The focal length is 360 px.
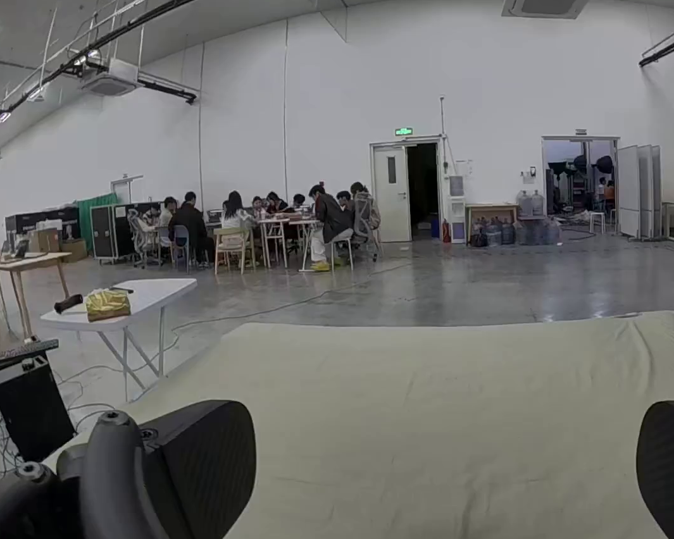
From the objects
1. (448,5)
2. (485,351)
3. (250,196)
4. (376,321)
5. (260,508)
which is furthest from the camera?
(250,196)

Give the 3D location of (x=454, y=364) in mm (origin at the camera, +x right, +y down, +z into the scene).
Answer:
(359, 310, 1080)

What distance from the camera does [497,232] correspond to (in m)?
5.841

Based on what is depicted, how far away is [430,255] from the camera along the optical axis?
578.6 centimetres

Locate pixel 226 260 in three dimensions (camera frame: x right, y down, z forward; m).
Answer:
(-1.811, -0.120, 5.823)

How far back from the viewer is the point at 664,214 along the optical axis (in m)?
4.505

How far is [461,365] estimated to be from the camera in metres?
1.063

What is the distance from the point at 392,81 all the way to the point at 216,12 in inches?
169.22

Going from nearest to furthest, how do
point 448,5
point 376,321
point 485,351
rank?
point 485,351, point 376,321, point 448,5

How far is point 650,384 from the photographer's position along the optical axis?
2.219 ft

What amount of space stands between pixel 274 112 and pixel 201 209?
293.7cm

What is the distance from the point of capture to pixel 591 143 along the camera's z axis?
18.641 ft

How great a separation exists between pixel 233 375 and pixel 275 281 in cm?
369.2

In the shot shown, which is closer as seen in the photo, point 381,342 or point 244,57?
point 381,342

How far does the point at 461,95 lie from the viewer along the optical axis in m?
6.123

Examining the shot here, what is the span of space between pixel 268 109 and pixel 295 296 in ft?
17.240

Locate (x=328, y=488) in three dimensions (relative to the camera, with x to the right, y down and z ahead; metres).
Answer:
(-0.042, 0.435, 0.652)

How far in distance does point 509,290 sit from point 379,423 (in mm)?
3084

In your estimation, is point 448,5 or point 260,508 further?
point 448,5

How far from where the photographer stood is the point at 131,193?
30.281 feet

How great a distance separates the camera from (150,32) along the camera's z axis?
687.4 cm

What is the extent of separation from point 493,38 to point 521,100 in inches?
57.05

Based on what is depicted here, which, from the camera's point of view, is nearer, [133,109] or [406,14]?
[406,14]
